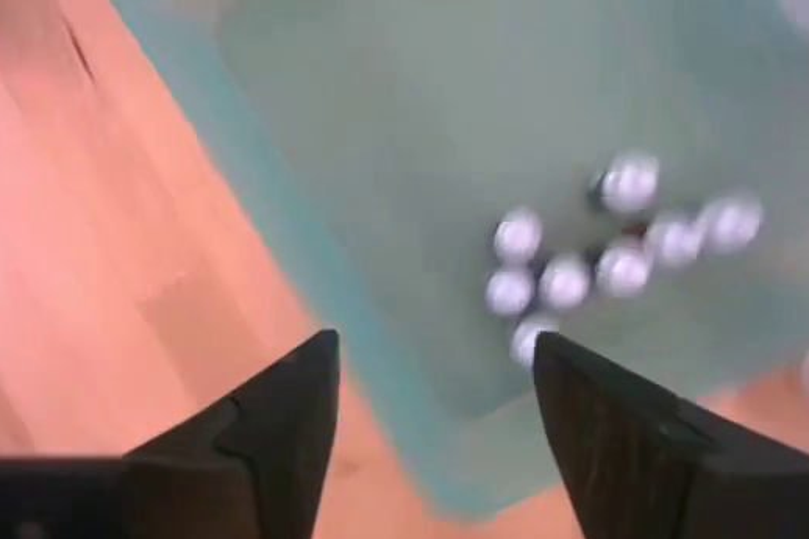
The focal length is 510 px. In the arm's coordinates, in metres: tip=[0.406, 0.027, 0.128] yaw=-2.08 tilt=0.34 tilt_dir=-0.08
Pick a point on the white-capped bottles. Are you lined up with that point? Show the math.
White-capped bottles: at (569, 278)
Where the gripper would land: (459, 304)
Gap right in the picture ≈ 0.046 m
Gap up in the picture ≈ 0.013 m
Picture right, in the arm's axes = (cos(yaw), sin(yaw)) = (cos(-2.08), sin(-2.08)) = (-0.487, -0.873)
Picture up, in the arm's axes = (-sin(yaw), cos(yaw)) = (0.873, -0.487)
Move = gap right × picture right + gap up × picture up = 0.046 × (-0.487, -0.873) + 0.013 × (0.873, -0.487) = (-0.011, -0.046) m
Target = tip + move = (0.406, 0.027) + (-0.011, -0.046) = (0.395, -0.019) m
Distance to move = √((-0.011)² + (-0.046)²) = 0.047 m
Lined up (within 0.02 m)? 0.047 ≥ 0.02, so no
